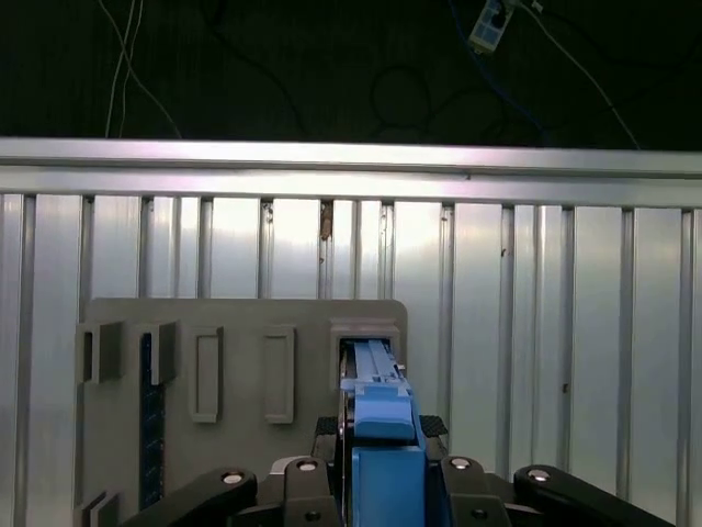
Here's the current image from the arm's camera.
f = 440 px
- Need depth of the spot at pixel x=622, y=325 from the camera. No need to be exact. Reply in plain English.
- The z-distance from the camera to the spot at pixel x=622, y=325 is 11 inches.
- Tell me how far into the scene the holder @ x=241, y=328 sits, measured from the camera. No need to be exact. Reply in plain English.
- The estimated depth of the holder @ x=241, y=328 from the camera is 11 inches.
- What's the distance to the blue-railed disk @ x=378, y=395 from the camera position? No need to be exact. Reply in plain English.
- The scene depth at the blue-railed disk @ x=378, y=395 is 5 inches.
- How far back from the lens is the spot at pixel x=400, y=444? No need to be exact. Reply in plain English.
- Relative to the camera, the spot at pixel x=400, y=444 sits at a depth of 5 inches.
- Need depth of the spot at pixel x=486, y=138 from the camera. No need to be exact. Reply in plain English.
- The distance from the camera to the spot at pixel x=486, y=138 is 44 inches.
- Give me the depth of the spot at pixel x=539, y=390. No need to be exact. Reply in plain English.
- The depth of the spot at pixel x=539, y=390 is 11 inches.
